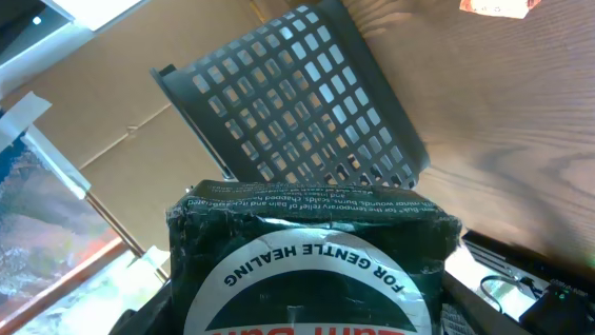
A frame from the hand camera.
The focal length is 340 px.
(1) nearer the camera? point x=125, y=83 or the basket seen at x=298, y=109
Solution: The basket seen at x=298, y=109 sits closer.
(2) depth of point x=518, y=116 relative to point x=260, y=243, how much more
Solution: Estimated 27.1cm.
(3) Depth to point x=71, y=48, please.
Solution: About 79.8cm.
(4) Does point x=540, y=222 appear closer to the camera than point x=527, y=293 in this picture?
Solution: Yes
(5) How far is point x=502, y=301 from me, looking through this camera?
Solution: That's 55.1cm.
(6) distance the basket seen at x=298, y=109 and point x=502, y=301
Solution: The distance is about 45.4cm.
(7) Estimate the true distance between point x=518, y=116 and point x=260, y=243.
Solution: ~36.2cm
